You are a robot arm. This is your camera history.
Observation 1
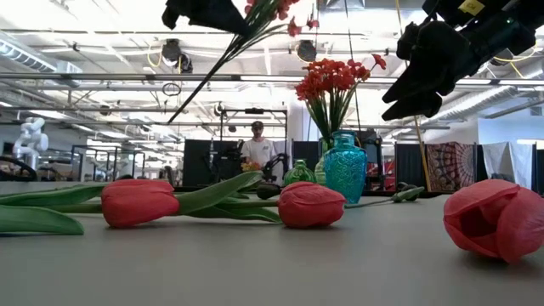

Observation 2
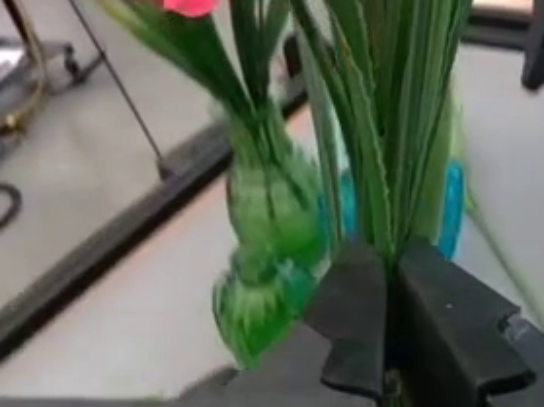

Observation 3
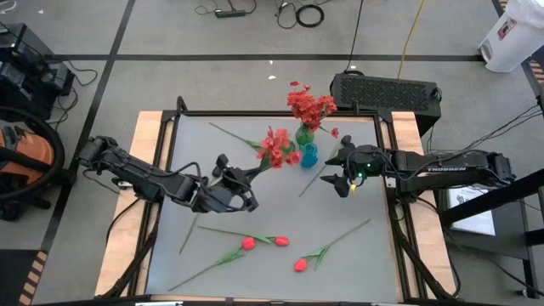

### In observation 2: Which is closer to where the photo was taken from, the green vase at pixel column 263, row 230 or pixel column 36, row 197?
Going with the green vase at pixel column 263, row 230.

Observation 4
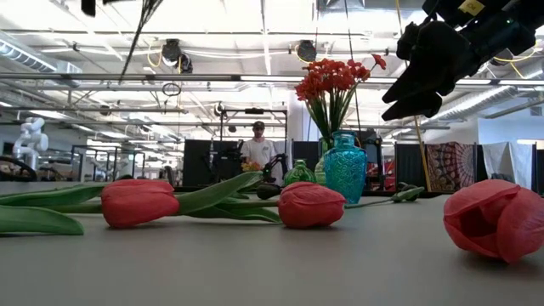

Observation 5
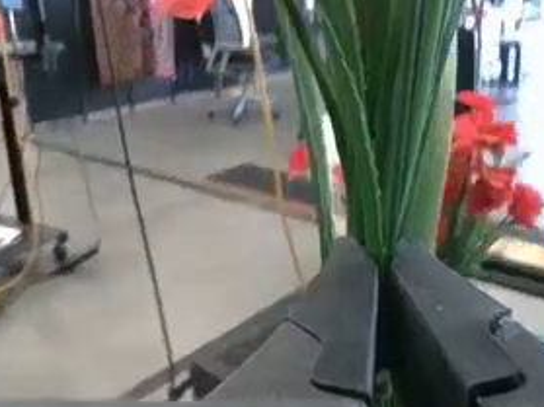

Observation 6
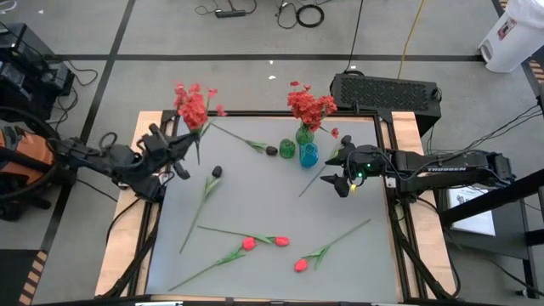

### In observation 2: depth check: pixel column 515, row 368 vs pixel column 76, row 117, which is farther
Pixel column 76, row 117 sits farther back.

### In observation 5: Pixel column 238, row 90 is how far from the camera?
Estimated at 5.76 m.

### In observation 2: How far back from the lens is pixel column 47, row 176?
That's 2.52 m.

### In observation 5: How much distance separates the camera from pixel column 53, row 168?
4.81 m, roughly.

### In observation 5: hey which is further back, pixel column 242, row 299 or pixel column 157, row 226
I think pixel column 157, row 226.

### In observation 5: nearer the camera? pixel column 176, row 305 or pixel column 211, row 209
It looks like pixel column 176, row 305 is nearer.

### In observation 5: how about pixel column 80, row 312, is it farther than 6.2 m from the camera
no

